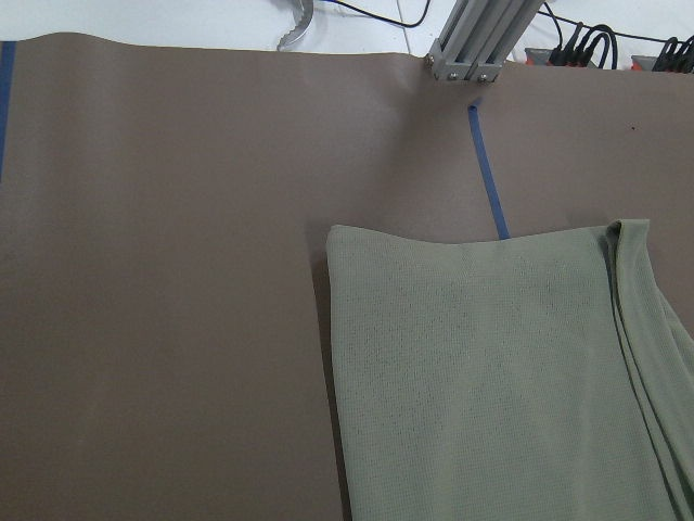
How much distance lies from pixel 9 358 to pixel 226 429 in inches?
5.71

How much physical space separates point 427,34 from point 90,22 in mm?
407

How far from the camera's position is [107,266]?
356 mm

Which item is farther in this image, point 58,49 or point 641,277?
point 641,277

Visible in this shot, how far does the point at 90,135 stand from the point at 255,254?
16.0cm

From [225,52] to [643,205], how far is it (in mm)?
420

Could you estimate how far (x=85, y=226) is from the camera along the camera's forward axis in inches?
14.31

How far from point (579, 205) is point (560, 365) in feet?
0.522

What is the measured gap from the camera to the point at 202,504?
0.314m

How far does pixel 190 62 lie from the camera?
0.437 meters

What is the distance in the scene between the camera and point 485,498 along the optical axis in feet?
1.141

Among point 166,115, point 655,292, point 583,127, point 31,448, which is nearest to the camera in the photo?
point 31,448

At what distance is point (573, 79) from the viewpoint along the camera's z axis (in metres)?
0.534

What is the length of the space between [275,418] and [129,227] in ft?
0.573

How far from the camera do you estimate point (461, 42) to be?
17.57 inches

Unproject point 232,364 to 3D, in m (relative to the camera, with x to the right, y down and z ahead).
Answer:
(-0.080, 0.070, 0.350)

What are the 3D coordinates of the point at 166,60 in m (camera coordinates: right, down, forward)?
(-0.156, -0.175, 0.433)

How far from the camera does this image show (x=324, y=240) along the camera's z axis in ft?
1.324

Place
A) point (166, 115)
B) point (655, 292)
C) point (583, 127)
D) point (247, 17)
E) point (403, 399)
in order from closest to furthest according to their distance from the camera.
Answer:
point (403, 399), point (166, 115), point (655, 292), point (583, 127), point (247, 17)

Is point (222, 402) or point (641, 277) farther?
point (641, 277)

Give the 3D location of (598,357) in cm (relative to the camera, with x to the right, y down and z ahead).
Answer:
(20.5, 7.7, 41.3)

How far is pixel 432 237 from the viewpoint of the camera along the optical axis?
424mm
